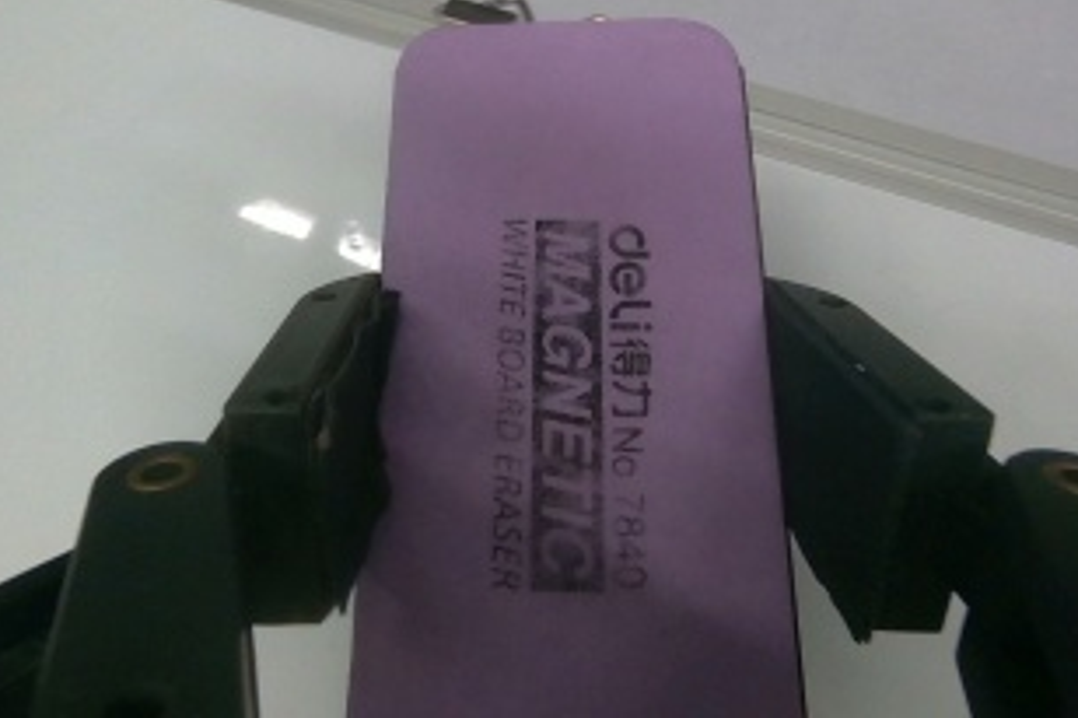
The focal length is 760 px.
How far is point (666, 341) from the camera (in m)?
0.084
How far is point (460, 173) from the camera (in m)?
0.092
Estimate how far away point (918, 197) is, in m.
0.161
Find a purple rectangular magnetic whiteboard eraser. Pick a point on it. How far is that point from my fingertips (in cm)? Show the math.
Where the fingertips would meet: pixel (552, 341), depth ~ 11.2 cm
Purple rectangular magnetic whiteboard eraser: pixel (579, 572), depth ~ 7.7 cm
Forward = object depth - fingertip depth = 7.7 - 11.2 = -3.5 cm
Right of the fingertips ~ 0.0 cm
Down from the fingertips ~ 2.1 cm
Straight-line distance = sqrt(forward**2 + right**2 + down**2) = sqrt((-3.5)**2 + 0.0**2 + 2.1**2) = 4.1 cm
